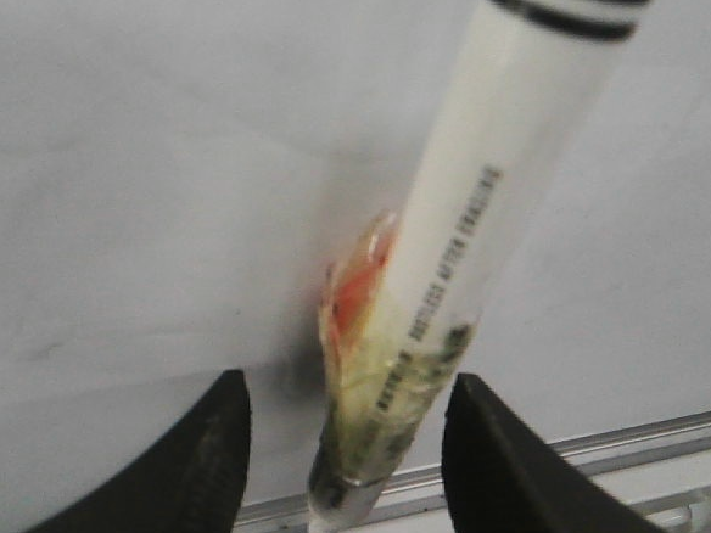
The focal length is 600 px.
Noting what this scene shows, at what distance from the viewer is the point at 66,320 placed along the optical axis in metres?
0.108

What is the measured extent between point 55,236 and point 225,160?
0.030m

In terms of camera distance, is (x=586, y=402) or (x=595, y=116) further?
(x=586, y=402)

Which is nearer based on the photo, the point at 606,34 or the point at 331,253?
the point at 606,34

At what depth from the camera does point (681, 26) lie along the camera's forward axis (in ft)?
0.318

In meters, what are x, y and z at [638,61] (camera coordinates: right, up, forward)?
(0.047, 0.034, 0.100)

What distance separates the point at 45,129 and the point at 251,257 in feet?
0.129

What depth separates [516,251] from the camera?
0.411 ft

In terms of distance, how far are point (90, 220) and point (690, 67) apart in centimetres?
10.3

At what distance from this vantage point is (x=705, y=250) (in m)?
0.143

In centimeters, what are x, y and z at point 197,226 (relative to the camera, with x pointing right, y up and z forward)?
(-2.7, 0.7, 10.1)

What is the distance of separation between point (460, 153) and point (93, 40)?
0.161ft

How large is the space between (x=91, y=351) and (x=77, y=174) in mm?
41

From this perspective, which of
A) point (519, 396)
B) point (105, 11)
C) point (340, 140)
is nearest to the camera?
point (105, 11)

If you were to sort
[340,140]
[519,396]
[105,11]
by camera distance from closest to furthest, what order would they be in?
[105,11], [340,140], [519,396]

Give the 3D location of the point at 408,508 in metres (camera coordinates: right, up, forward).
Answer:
(0.016, -0.072, 0.185)

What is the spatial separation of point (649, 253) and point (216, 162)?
100 mm

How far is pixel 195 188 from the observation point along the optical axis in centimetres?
9.5

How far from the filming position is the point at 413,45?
0.287 ft

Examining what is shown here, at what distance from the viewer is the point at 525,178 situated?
0.218ft

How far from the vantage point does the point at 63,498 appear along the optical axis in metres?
0.149

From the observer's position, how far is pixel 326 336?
105 mm

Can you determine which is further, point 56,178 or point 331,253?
point 331,253
